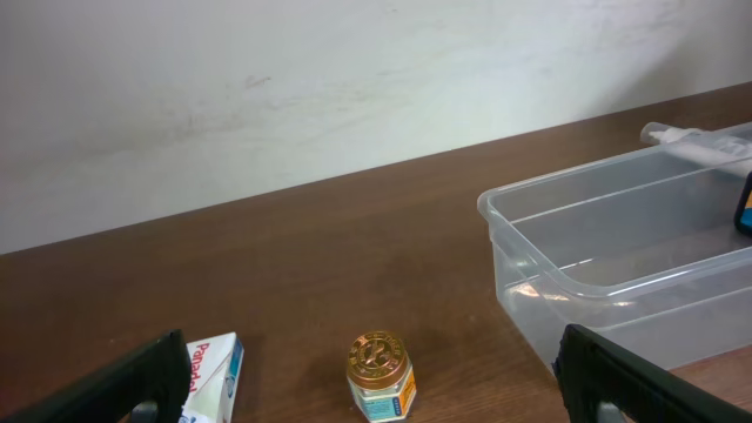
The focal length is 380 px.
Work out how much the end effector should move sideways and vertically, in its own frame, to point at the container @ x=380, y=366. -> 0.1 in to the right, 4.6 in down.
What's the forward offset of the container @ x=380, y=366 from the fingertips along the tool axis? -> 3.9 in.
